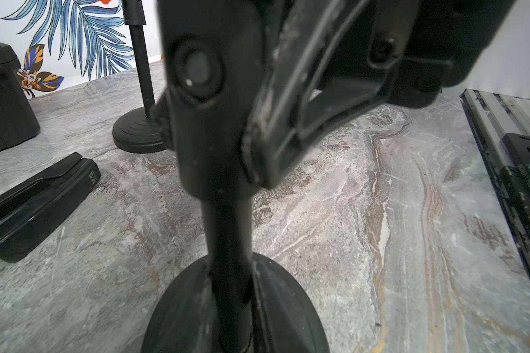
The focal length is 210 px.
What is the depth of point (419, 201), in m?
0.222
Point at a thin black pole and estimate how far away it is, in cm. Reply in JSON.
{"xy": [235, 258], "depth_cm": 6.3}
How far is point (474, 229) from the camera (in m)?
0.197
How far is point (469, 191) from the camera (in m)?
0.232
